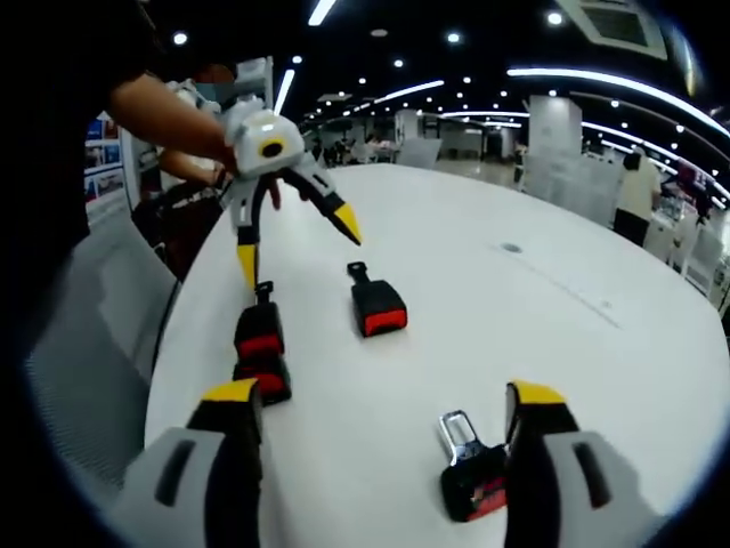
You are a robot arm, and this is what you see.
Of the two, the surface at [334, 135] and the surface at [331, 298], the one nearest the camera is the surface at [331, 298].
The distance from the camera to the surface at [407, 86] is 4.5 meters.
Seen from the camera, of the surface at [391, 320] and the surface at [459, 208] the further one is the surface at [459, 208].
Seen from the camera, the surface at [422, 117] lies at a depth of 5.1 meters.
From the viewpoint of this photo, the surface at [378, 154] is 5.1 meters away.
Measured in 3D, the distance from the surface at [422, 117] to the surface at [378, 154] is 1.7 meters.
